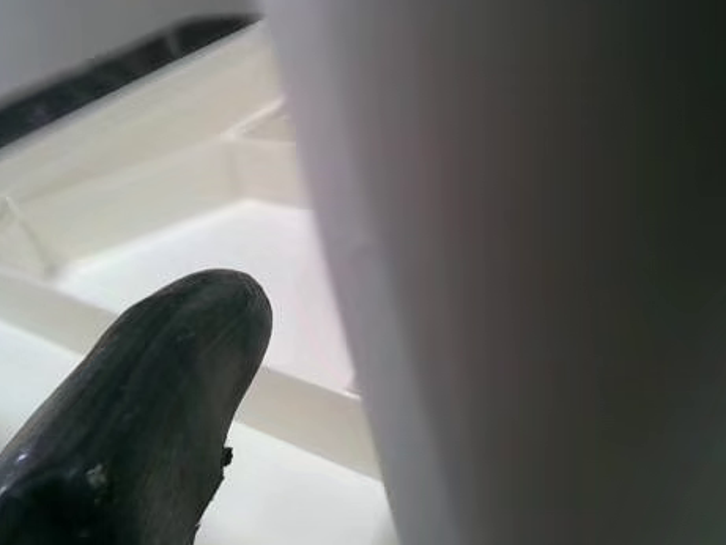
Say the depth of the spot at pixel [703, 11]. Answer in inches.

3.9 in.

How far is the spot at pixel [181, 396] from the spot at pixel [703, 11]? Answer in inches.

3.9 in.

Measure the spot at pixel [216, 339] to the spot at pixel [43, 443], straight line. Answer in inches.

0.8 in.

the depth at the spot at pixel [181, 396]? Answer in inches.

2.7 in.

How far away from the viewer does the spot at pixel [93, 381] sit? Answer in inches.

2.9 in.

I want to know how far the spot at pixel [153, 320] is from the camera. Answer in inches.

3.3 in.

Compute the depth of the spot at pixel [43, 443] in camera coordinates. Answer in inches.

2.7 in.

